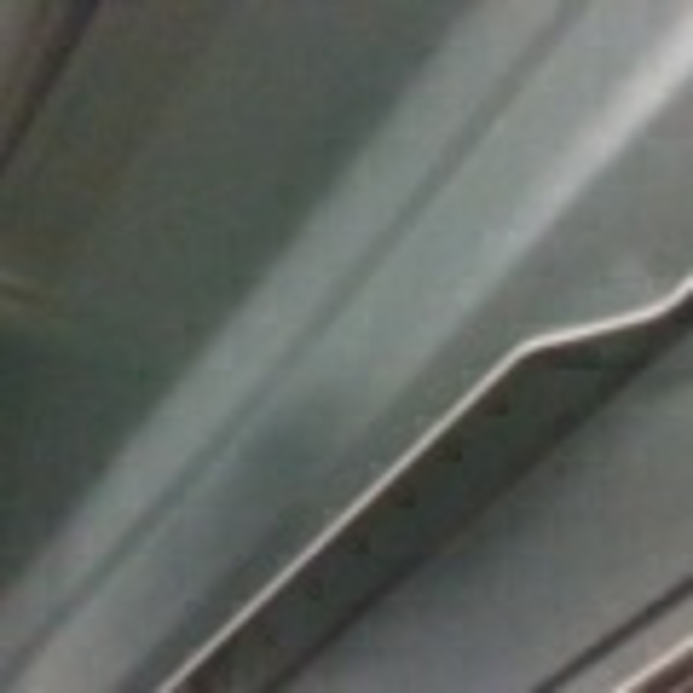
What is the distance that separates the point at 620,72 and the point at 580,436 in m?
0.074

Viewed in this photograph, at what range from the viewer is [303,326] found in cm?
13.0

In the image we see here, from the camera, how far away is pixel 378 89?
0.129 meters

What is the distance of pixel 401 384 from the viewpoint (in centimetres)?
11.1

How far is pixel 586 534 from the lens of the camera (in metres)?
0.151

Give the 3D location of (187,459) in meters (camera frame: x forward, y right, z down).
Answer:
(0.145, -0.031, 0.014)

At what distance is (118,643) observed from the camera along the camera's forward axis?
0.146 meters

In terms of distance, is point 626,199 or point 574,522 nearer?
point 626,199

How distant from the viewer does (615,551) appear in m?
0.147

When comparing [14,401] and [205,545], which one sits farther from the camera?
[14,401]

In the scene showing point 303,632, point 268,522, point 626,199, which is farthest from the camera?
point 303,632

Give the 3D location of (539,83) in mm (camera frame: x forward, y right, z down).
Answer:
(105, 20, -35)

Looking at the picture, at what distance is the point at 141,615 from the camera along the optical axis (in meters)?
0.143

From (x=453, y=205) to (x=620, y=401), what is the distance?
5.8cm

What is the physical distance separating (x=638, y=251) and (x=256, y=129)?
0.086 meters

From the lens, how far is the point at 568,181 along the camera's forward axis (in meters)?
0.098

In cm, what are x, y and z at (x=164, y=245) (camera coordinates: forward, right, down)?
(16.7, -4.0, -2.5)

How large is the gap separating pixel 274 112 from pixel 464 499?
80mm

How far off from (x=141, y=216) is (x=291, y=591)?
88 millimetres

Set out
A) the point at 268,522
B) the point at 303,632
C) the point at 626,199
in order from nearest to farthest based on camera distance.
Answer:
the point at 626,199
the point at 268,522
the point at 303,632

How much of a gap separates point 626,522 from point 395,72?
0.081m

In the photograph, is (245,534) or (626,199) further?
(245,534)

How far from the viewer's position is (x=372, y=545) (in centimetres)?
18.3
